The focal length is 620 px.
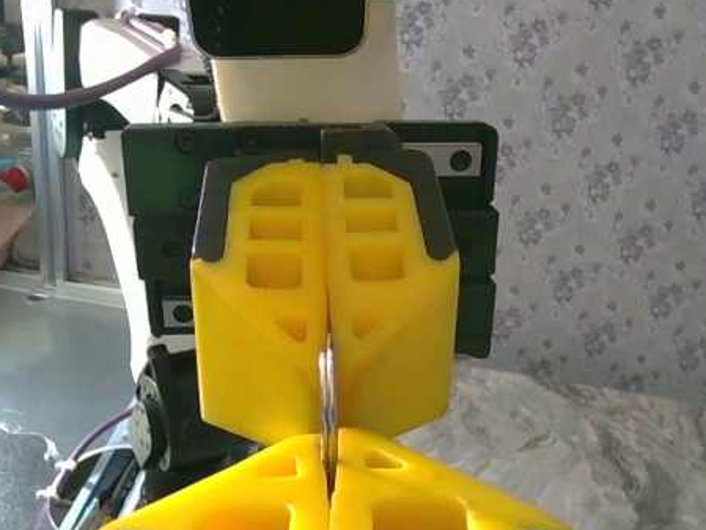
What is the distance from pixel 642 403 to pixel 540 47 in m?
0.41

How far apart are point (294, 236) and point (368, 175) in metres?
0.02

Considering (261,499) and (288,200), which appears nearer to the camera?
(261,499)

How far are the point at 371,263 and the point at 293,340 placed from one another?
0.083 feet

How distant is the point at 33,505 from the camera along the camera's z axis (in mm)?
460

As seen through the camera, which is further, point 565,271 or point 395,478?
point 565,271

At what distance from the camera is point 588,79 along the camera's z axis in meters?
0.63

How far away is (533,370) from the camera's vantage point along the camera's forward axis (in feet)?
2.59

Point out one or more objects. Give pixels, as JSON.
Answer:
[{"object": "keyring", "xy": [326, 398]}]

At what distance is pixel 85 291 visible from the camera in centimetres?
72.0

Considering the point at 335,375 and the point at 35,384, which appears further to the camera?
the point at 35,384

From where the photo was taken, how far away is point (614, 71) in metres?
0.63

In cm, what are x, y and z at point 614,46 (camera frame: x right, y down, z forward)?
(26.2, -22.0, 61.7)

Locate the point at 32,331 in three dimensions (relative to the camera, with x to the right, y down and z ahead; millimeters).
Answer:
(-343, 71, 641)

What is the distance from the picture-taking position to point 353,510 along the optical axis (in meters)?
0.07

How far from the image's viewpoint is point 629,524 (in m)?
0.55

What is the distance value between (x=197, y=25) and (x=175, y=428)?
0.30 meters

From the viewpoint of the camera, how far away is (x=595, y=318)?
753mm
